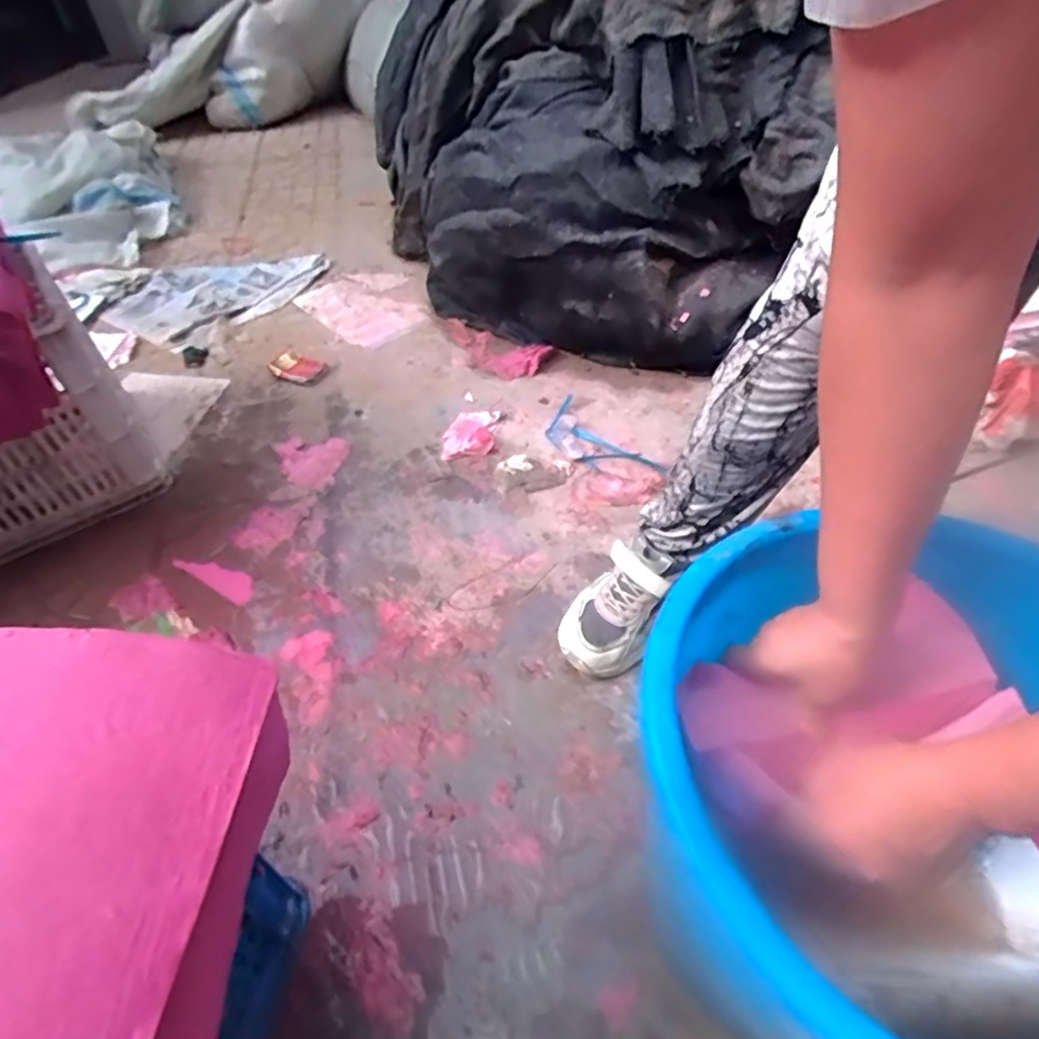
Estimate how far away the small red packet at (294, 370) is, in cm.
113.7
